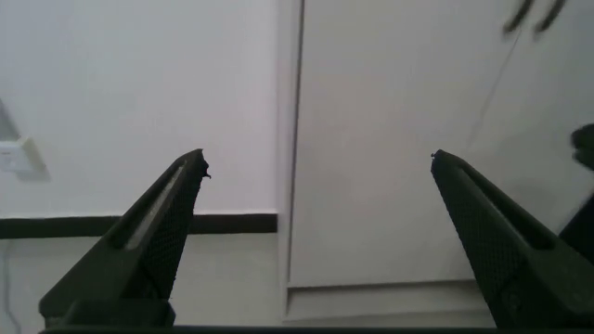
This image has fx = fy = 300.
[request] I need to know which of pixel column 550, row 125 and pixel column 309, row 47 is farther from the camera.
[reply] pixel column 550, row 125
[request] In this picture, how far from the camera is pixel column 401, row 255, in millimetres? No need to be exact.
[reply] 486 mm
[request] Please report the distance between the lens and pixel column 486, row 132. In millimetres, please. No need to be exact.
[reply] 354 mm
